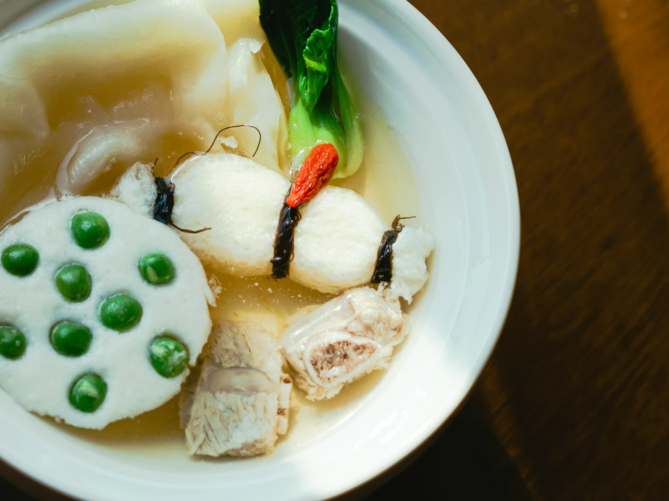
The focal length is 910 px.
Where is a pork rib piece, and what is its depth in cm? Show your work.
Position in the image: (237, 394)
Edges: (224, 454), (253, 323)
Apparent size = sqrt((253 - 224)^2 + (454 - 323)^2) = 134 px
Actual size: about 2.9 cm
Depth = focal length * actual size / apparent size = 910 * 2.9 / 134 = 19.7 cm
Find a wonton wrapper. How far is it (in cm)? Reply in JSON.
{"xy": [112, 94], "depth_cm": 21.9}
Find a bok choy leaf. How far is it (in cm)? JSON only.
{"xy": [305, 45], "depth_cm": 20.9}
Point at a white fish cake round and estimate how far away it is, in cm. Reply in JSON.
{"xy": [86, 311], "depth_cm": 18.6}
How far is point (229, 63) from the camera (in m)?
0.216
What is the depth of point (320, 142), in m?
0.213
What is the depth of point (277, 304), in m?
0.217
